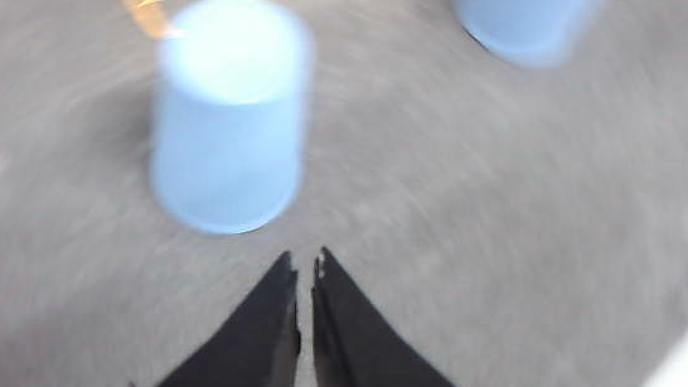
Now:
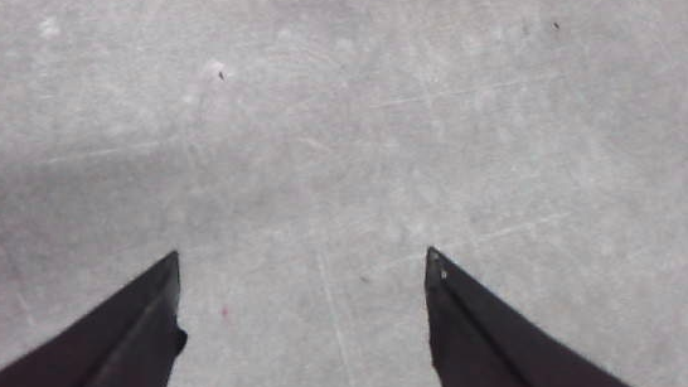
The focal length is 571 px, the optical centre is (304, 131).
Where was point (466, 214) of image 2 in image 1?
[405, 182]
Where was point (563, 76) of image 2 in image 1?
[444, 42]
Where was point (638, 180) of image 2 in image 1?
[544, 99]
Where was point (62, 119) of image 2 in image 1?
[31, 236]
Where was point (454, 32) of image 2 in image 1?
[337, 45]
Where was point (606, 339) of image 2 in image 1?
[572, 238]
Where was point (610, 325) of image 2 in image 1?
[571, 225]
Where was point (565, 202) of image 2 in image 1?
[487, 140]
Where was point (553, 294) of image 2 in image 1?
[508, 218]
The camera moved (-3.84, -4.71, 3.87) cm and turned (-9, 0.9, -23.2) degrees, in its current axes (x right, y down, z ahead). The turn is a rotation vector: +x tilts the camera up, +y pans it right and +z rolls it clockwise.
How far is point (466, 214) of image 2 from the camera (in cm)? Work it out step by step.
Match in image 1: (405, 182)
Lens distortion: small
With the camera's turn undone = (405, 182) rotated by (9, -0.9, 23.2) degrees = (385, 128)
Shift in y = 128 − 214 = -86 px
Pixels from centre = 128 − 131 = -3 px
Depth = (focal length × move down − pixels from centre × move ahead) / shift = (571 × (-4.71) − (-3) × 3.87) / (-86) = (-2689.41 − (-11.61)) / (-86) = -2677.8 / (-86) = 31.1 cm
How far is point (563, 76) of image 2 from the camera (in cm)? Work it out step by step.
Match in image 1: (444, 42)
Lens distortion: small
With the camera's turn undone = (444, 42) rotated by (9, -0.9, 23.2) degrees = (481, 13)
Shift in x = 481 − 563 = -82 px
Pixels from centre = 481 − 304 = 177 px
Depth = (focal length × move right − pixels from centre × move ahead) / shift = (571 × (-3.84) − 177 × 3.87) / (-82) = (-2192.64 − 684.99) / (-82) = -2877.63 / (-82) = 35.1 cm
